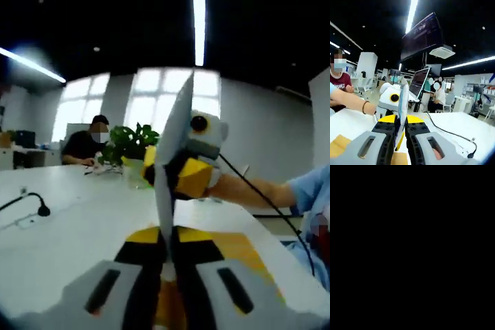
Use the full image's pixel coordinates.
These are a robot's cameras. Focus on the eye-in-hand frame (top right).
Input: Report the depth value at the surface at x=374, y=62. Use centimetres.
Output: About 411.6 centimetres
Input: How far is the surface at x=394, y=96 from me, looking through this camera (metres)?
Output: About 0.188 metres
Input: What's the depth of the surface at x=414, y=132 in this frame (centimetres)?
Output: About 6.2 centimetres
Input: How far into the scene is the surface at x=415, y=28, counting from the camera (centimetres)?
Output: About 58.3 centimetres
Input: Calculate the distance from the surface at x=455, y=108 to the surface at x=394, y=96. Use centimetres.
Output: About 327.6 centimetres
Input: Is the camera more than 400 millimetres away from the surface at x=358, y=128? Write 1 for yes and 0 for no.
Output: 0
